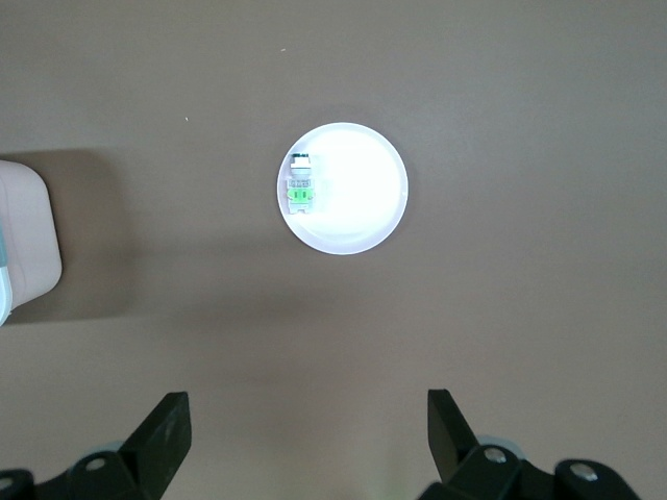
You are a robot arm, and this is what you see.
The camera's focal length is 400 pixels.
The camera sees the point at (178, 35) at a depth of 55 cm.
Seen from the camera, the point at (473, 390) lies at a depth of 63 cm.
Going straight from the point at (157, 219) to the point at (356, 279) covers 31 cm.
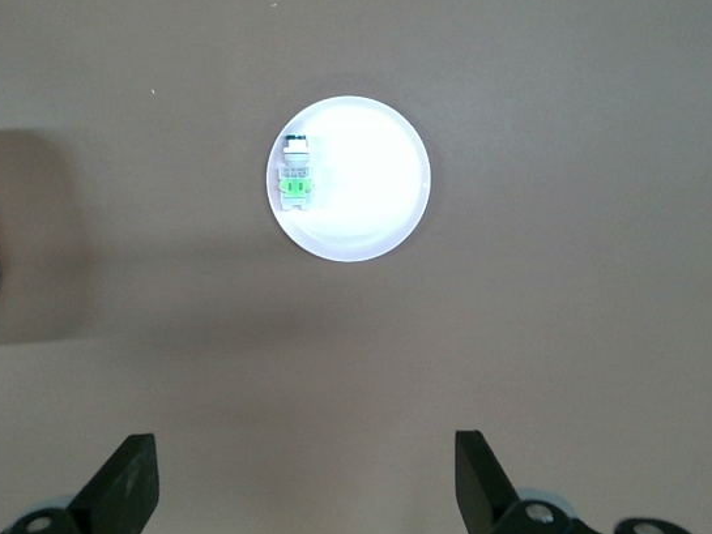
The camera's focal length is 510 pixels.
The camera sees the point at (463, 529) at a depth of 67 cm.
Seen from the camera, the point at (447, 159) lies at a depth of 58 cm.
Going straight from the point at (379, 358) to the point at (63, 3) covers 54 cm.
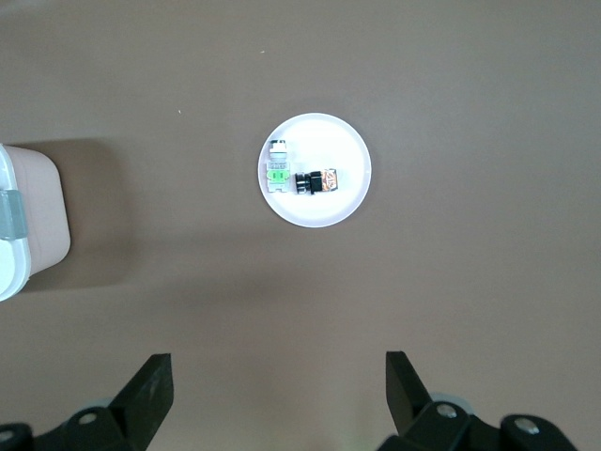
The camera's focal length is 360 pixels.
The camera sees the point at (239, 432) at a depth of 68 cm.
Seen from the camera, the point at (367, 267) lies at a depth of 63 cm.
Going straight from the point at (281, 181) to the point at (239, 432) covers 48 cm.
